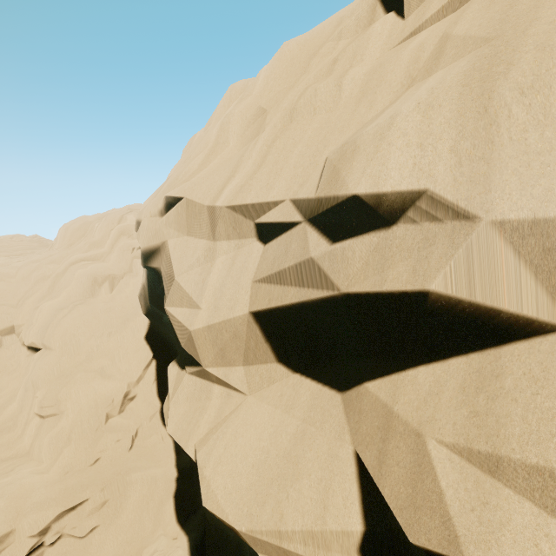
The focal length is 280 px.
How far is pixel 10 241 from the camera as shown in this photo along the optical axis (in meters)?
25.6

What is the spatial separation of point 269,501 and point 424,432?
167cm

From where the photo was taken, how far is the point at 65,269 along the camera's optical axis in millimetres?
14344

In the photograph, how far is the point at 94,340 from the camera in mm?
12039

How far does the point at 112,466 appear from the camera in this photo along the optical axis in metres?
11.0

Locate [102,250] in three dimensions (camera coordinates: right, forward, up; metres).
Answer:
(-9.65, 15.32, 1.51)

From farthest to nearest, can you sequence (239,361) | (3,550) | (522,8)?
(3,550), (239,361), (522,8)

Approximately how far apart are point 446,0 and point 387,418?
187 inches

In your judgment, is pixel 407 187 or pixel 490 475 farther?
pixel 407 187

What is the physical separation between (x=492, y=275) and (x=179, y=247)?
454cm

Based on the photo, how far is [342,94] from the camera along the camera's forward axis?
12.7 feet

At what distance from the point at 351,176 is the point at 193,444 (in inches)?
159

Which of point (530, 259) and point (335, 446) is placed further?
point (335, 446)

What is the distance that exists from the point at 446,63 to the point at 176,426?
5634 millimetres

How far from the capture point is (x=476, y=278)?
162cm

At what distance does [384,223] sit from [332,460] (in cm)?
203

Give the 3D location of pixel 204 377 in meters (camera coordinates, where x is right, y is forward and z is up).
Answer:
(-1.14, 4.32, -1.55)

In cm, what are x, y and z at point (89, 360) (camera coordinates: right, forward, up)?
(-803, 1188, -351)

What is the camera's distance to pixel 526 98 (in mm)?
1667

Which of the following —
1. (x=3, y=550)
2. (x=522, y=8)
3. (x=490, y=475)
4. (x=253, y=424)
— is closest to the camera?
(x=490, y=475)

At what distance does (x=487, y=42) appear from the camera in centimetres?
221

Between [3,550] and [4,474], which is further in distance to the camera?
[4,474]

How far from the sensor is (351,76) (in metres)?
3.88
